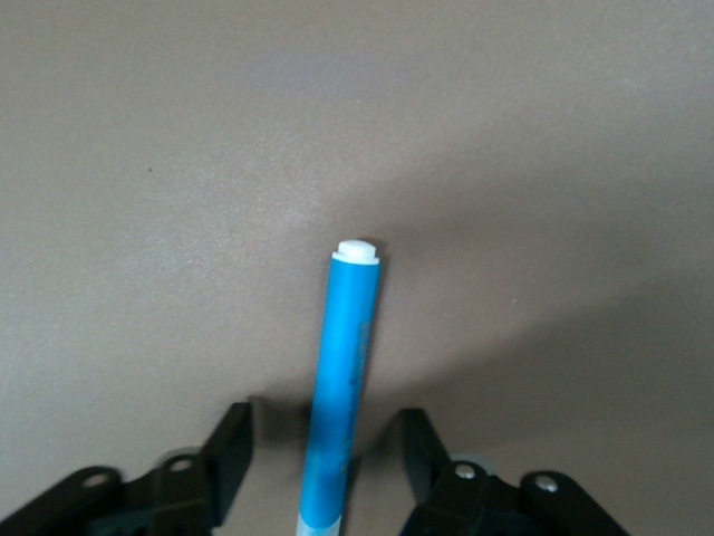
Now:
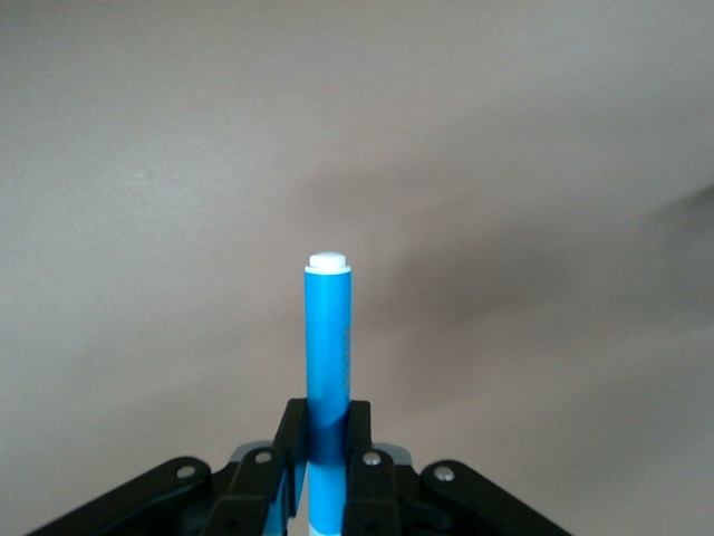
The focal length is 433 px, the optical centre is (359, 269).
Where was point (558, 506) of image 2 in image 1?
out of view
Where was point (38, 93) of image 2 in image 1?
out of view
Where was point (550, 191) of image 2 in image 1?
out of view
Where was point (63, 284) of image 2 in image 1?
[95, 146]
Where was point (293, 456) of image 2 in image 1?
on the gripper
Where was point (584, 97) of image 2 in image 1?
out of view
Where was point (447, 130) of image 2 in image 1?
out of view
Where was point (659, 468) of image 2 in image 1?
out of view
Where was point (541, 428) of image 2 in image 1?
out of view
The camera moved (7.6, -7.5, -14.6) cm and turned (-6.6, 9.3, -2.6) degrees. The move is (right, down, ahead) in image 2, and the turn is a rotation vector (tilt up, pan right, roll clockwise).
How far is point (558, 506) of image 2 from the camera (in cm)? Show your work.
In image 1: out of view, so can't triangulate
Estimated depth ≈ 32.5 cm
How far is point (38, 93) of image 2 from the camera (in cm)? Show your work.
In image 1: out of view, so can't triangulate
Estimated depth ≈ 25.0 cm
